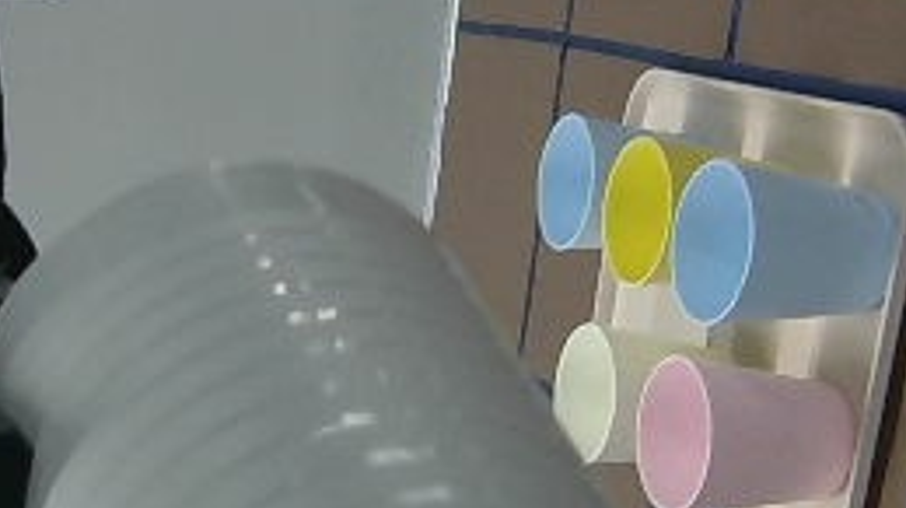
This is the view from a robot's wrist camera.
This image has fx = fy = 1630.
From the middle of the image, which direction, left or right, should a sideways sweep go so that it meets the cup on its way to the border?
right
If the camera were level and pointing due south, would the cup be toward the east or west?
west
